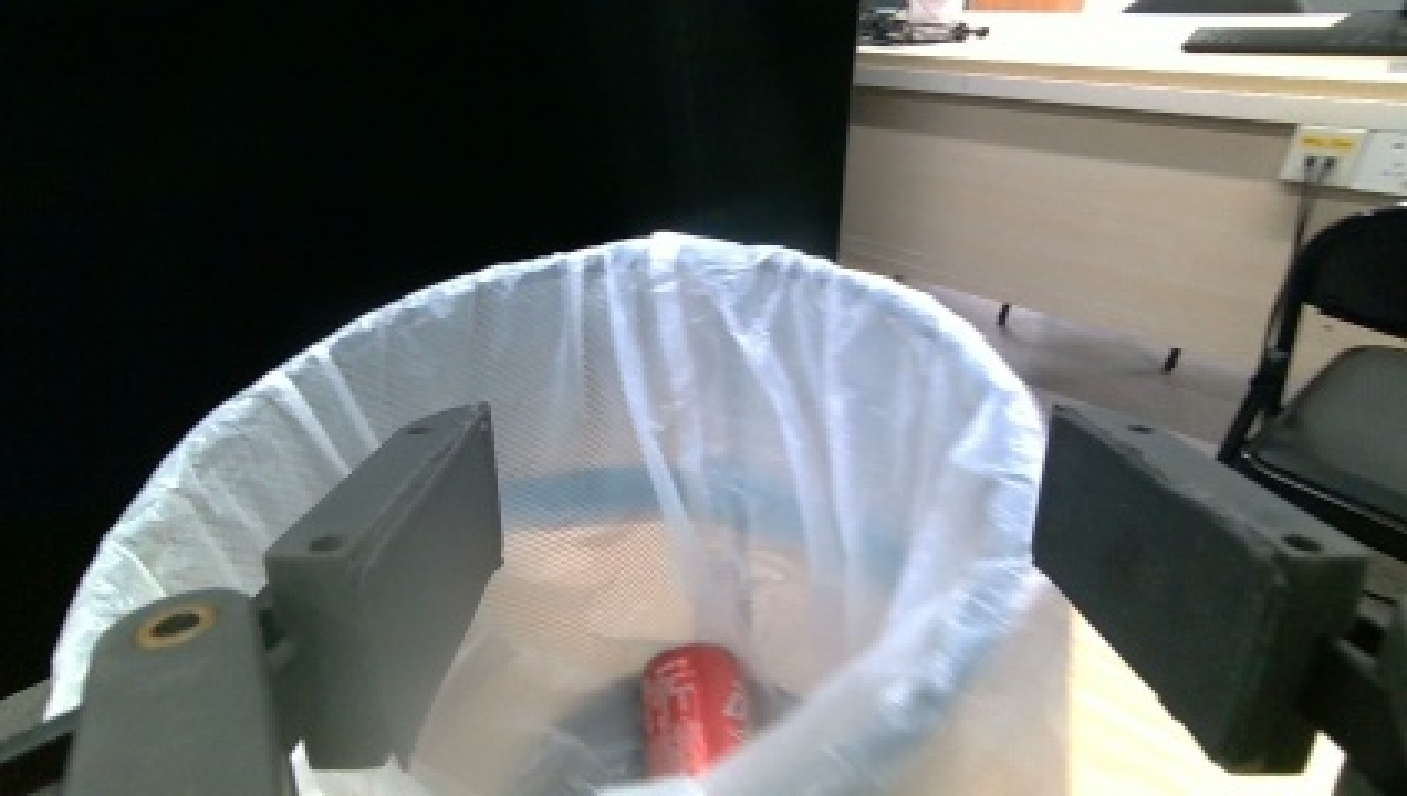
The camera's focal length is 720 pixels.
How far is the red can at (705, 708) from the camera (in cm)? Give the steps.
Physical size ≈ 5.8 cm
Edge pixels: (641, 713), (754, 705)
Size in pixels = √((754 − 641)² + (713 − 705)²) = 113 px
Distance from the camera = focal length × physical size / size in pixels = 720 × 5.8 / 113 = 37.0 cm
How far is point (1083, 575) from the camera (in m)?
0.09
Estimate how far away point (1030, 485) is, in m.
0.16
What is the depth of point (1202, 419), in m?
1.61
